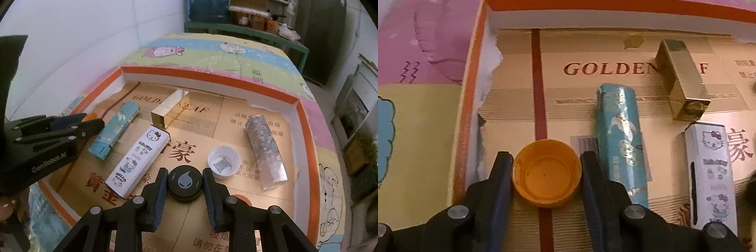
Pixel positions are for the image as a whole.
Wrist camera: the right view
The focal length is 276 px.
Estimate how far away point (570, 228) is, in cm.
11.5
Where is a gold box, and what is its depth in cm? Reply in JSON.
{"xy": [681, 85], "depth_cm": 14.6}
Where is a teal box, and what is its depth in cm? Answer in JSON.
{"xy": [621, 136], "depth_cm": 12.8}
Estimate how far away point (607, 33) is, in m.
0.203
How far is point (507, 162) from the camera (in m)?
0.110
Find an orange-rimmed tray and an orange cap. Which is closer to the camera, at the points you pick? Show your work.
Orange-rimmed tray: at (640, 2), depth ≈ 19.0 cm
Orange cap: at (547, 174), depth ≈ 11.9 cm
Depths: 11.9 < 19.0
Closer to the camera: orange cap
